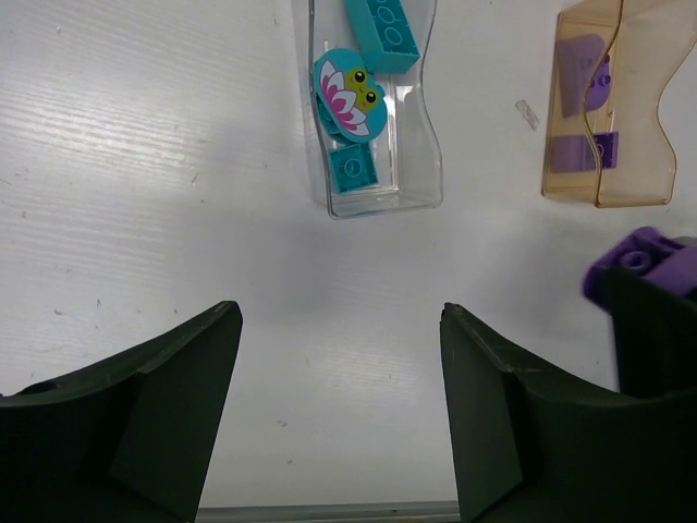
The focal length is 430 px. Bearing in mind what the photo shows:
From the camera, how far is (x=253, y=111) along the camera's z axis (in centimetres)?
30.0

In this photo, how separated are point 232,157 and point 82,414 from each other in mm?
260

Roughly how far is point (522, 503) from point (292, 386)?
300mm

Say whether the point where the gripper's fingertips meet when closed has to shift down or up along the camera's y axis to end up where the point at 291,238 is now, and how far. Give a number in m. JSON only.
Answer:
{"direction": "up", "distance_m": 0.038}

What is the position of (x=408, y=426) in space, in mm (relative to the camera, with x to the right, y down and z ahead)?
(57, 152, 404)

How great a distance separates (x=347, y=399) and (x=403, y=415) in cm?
6.0

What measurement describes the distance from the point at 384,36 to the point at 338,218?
0.130 m

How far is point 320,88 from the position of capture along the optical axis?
0.276 meters

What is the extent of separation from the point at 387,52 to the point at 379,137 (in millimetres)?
74

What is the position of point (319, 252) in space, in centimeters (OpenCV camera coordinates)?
(-2.3, -1.0, 33.8)

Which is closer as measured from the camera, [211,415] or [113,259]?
[211,415]

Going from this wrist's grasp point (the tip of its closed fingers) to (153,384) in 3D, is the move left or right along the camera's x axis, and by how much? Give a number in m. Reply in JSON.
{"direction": "left", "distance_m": 0.035}

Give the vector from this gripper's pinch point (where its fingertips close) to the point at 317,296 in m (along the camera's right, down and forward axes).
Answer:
(-0.019, 0.009, 0.197)

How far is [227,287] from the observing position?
323 millimetres

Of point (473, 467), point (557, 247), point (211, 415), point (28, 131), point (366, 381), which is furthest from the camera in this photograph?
point (557, 247)

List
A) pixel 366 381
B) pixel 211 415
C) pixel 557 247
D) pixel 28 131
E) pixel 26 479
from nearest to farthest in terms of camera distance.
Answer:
pixel 26 479 → pixel 211 415 → pixel 28 131 → pixel 366 381 → pixel 557 247

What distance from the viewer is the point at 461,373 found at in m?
0.111

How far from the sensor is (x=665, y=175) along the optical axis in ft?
1.211

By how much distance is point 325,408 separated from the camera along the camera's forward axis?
1.221 ft

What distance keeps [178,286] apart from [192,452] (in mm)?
223

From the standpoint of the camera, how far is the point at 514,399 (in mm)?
73

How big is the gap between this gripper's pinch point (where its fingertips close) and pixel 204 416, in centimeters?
5.3

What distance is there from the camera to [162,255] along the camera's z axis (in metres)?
0.304

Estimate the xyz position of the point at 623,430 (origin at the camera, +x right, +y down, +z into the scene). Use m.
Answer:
(0.030, 0.018, 0.046)

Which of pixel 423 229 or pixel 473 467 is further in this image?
pixel 423 229

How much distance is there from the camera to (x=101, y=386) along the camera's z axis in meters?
0.076

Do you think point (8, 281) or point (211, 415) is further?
point (8, 281)
